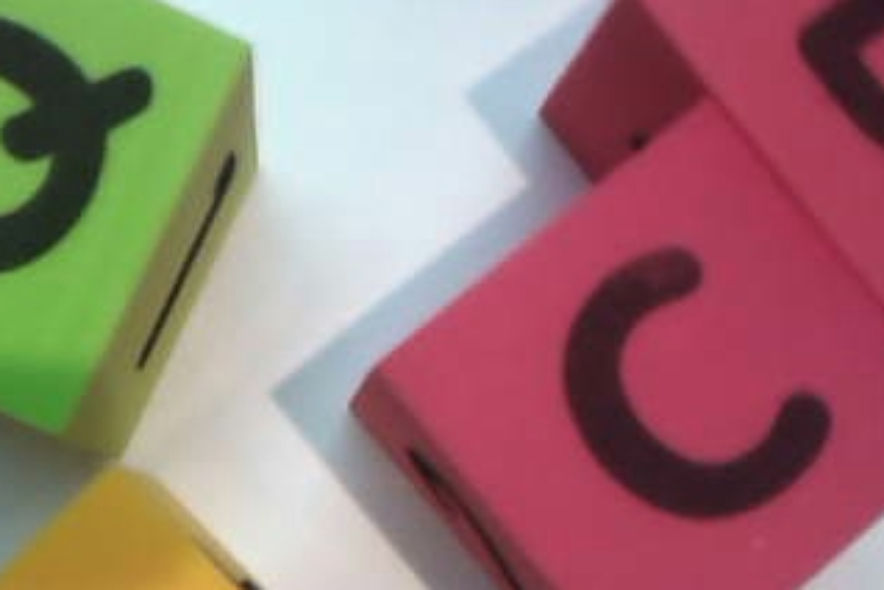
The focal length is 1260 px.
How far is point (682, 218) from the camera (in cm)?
14.5
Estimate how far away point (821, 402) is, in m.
0.144
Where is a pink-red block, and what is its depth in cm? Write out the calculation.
Location: (660, 416)
Edge pixels: (525, 245), (805, 580)
Span in the image = sqrt((805 - 525)^2 + (580 - 245)^2) = 437 px
Physical span: about 4.9 cm
Distance from the camera = focal length * physical span / span in the image = 1260 * 4.9 / 437 = 14.1 cm
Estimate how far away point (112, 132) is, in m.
0.141
